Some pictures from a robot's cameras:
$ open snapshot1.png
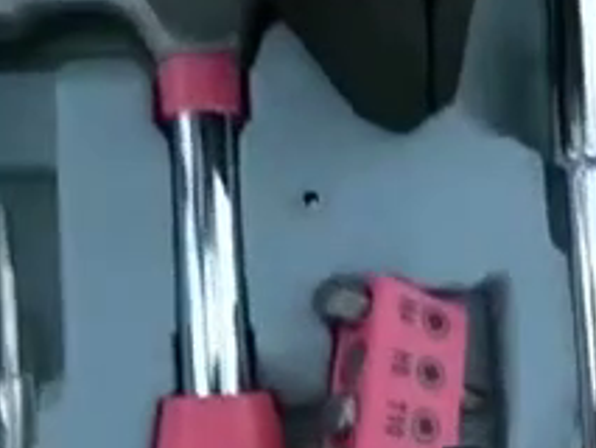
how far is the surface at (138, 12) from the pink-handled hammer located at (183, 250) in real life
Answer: 0.034 meters
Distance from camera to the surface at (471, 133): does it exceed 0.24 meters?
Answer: No
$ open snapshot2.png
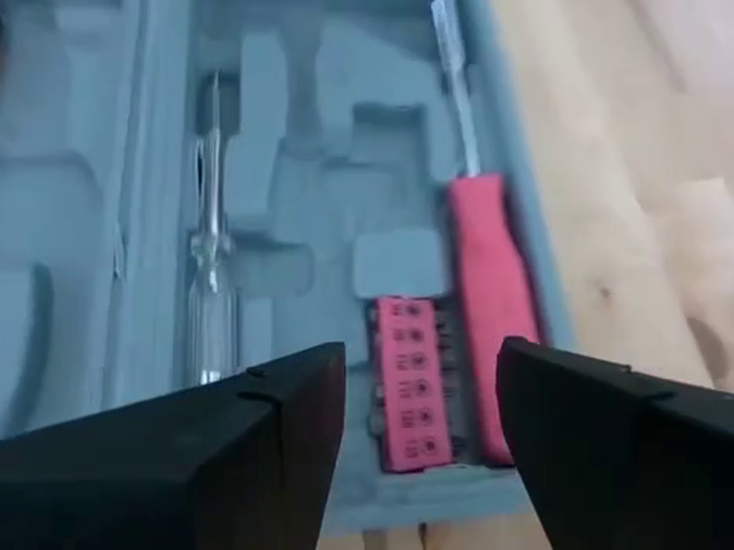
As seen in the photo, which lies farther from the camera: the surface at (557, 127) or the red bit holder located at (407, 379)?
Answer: The surface at (557, 127)
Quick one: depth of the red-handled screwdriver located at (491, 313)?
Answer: 0.148 meters
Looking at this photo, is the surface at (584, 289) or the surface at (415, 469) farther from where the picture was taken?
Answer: The surface at (584, 289)
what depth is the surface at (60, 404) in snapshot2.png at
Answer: 0.138 meters
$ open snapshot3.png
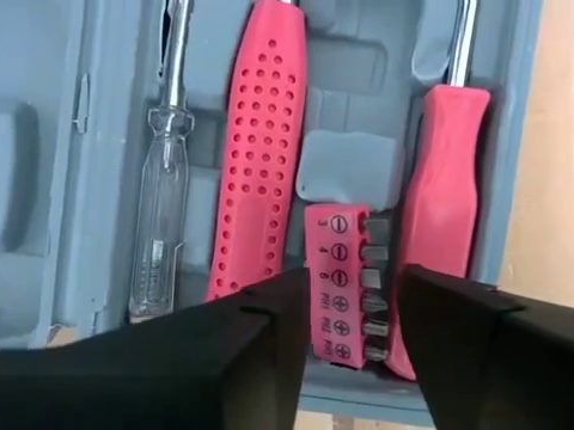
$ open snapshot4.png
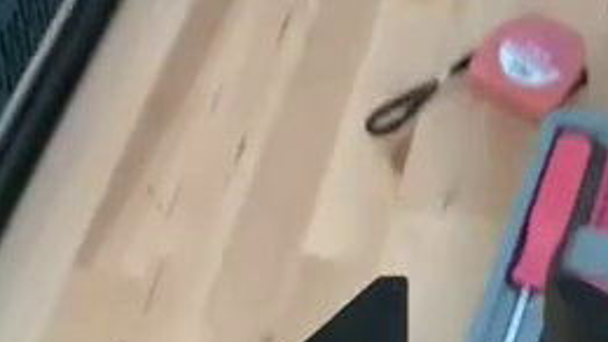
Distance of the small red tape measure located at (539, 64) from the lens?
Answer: 0.437 meters
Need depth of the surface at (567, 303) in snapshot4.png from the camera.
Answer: 0.093 meters
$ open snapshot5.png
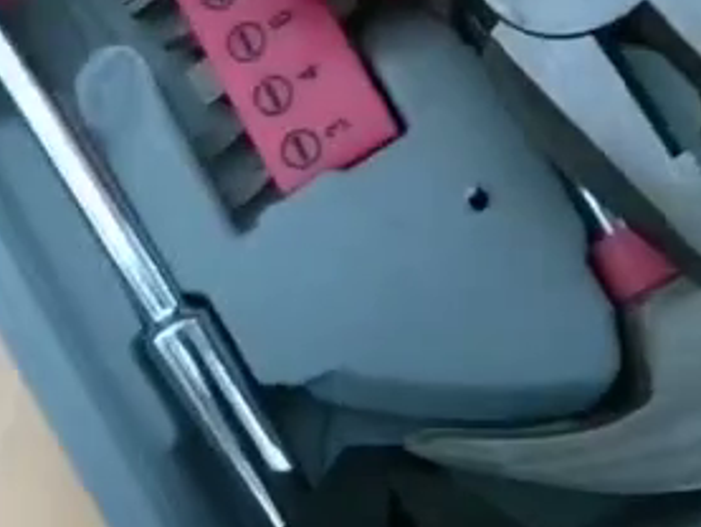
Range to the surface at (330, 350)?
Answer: 0.102 meters
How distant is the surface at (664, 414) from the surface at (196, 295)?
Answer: 0.059 meters
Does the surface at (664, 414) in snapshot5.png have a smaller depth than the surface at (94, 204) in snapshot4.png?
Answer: Yes
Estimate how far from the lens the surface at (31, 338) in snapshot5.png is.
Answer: 0.095 meters
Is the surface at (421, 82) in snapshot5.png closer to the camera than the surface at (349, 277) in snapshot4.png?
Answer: Yes
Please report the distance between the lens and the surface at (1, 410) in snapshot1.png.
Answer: 0.129 meters
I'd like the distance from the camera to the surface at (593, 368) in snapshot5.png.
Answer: 0.101 meters
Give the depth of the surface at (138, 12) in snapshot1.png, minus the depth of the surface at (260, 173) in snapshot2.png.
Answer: -0.036 meters
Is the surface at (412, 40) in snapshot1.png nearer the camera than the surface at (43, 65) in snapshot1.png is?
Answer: Yes
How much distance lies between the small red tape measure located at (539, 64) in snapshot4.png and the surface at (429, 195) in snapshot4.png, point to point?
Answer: 0.104 meters
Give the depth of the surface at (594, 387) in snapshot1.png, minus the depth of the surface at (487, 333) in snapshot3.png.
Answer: 0.065 meters
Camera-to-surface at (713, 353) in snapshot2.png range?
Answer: 0.177 meters
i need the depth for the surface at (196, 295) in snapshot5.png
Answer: 0.104 meters
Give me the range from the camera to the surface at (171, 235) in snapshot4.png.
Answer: 0.457 meters
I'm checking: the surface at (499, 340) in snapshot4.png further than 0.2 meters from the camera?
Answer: Yes
